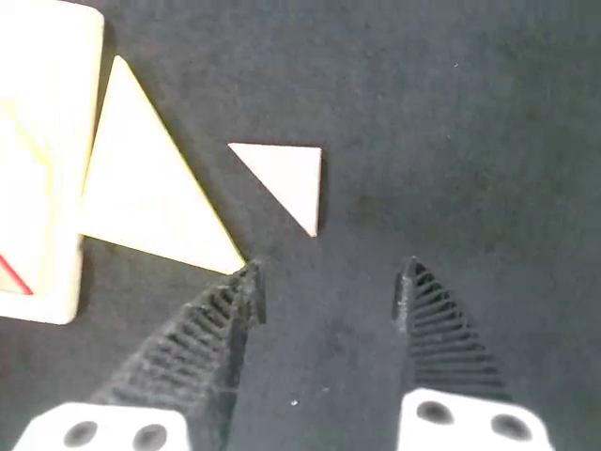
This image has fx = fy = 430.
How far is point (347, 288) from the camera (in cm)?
18.1
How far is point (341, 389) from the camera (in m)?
0.186
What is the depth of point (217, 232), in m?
0.173
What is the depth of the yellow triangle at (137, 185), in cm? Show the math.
True span ≈ 4.8 cm
Endpoints: (79, 220), (183, 159)
Span in pixels = √((183 − 79)² + (220 − 159)²) = 121 px
Depth = focal length × true span / span in pixels = 430 × 4.8 / 121 = 17.1 cm
